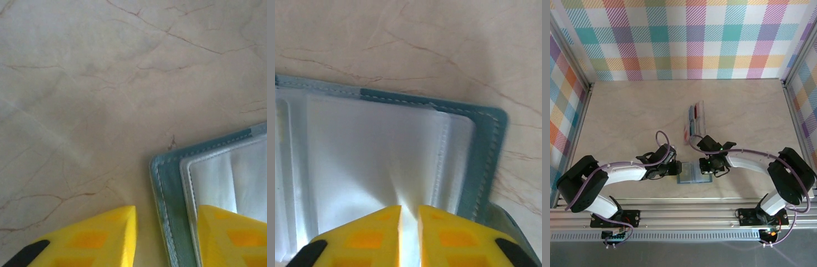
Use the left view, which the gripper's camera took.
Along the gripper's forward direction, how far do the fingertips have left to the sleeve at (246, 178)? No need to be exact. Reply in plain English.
The along-axis distance from the fingertips to the sleeve at (246, 178) works out to 0.02m.
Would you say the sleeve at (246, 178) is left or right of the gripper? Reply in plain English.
The lateral correction needed for the sleeve at (246, 178) is to the right.
